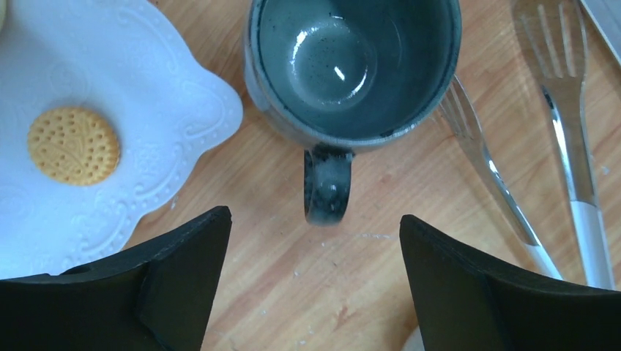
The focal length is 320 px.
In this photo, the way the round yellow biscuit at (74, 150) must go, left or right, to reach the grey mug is right.
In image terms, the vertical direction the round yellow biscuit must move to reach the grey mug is up.
